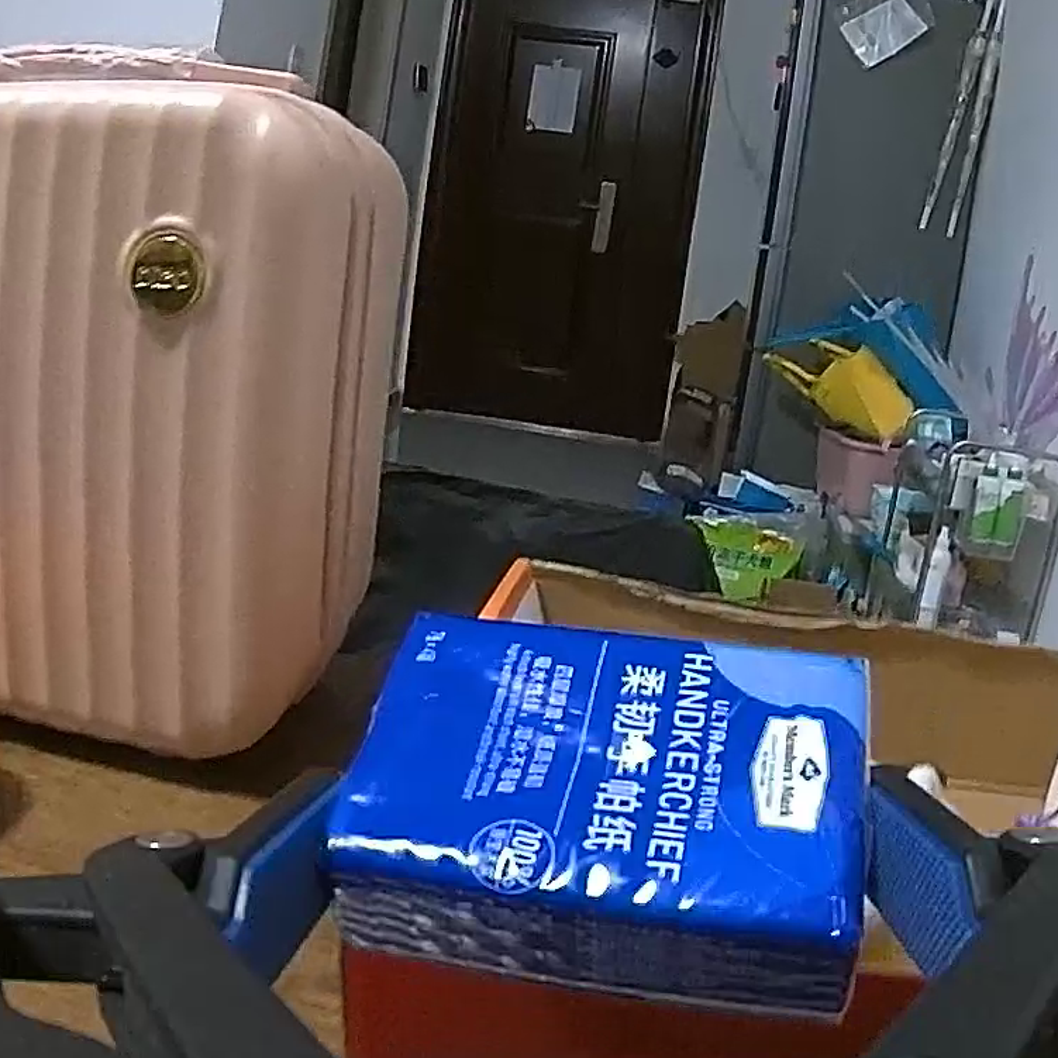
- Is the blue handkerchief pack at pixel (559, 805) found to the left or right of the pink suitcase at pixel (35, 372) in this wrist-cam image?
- right
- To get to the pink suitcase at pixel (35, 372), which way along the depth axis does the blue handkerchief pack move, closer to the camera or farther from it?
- farther
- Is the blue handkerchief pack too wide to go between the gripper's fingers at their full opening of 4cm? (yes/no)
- yes
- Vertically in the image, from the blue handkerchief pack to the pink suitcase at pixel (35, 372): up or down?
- up
